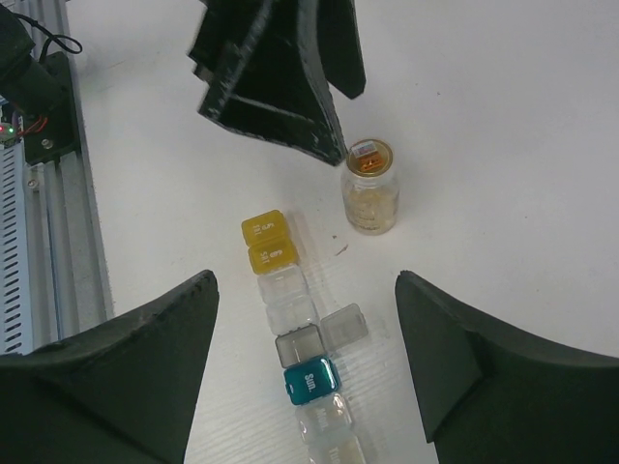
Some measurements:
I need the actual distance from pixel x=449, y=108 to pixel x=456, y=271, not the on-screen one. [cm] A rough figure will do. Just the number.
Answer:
19
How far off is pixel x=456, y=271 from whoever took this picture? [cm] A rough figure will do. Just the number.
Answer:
34
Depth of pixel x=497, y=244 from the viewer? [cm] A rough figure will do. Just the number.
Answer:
34
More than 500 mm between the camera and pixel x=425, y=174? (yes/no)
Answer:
No.
